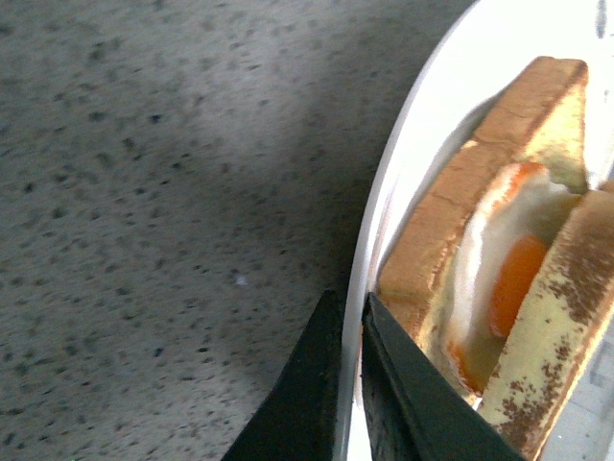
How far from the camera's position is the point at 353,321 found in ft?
0.29

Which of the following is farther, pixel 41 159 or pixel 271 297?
pixel 271 297

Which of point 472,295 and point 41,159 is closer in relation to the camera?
point 41,159

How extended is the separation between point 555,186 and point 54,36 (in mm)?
149

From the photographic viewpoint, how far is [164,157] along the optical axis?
3.23 inches

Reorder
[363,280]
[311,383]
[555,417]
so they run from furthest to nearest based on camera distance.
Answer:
[555,417]
[363,280]
[311,383]

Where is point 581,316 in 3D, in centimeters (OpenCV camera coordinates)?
(8.0, 2.3, 11.0)

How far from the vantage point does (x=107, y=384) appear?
0.284ft

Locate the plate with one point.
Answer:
[403, 163]

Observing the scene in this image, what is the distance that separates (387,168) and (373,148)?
35 mm

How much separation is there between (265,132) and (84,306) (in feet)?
0.19

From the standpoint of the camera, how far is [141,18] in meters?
0.07

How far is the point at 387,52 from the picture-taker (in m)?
0.12

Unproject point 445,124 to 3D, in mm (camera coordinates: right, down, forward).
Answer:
(43, -35, 118)

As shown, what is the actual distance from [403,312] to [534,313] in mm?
44

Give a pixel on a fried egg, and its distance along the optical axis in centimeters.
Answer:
(513, 279), 12.4 centimeters

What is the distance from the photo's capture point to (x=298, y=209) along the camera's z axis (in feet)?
0.36

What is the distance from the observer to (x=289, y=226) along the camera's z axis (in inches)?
4.24

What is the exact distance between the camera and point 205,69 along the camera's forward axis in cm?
8.3
